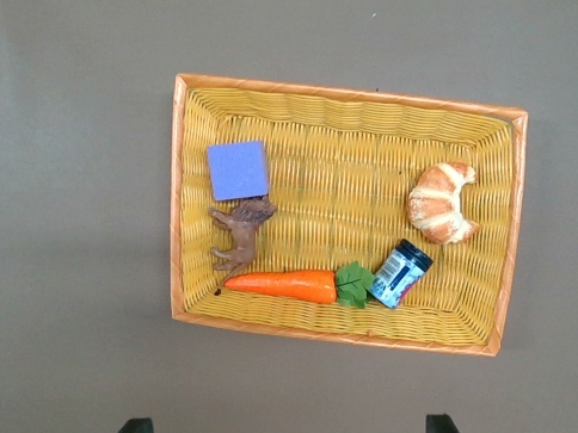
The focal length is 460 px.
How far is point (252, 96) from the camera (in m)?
0.511
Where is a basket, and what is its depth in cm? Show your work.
Pixel: (350, 152)
Opposite edges: (171, 199), (517, 232)
Size in the image = √((517 - 171)² + (232 - 199)²) = 348 px
Physical size ≈ 39.4 cm
Distance = focal length × physical size / size in the image = 460 × 39.4 / 348 = 52.1 cm
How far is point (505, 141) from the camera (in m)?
0.522
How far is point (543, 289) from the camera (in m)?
0.591
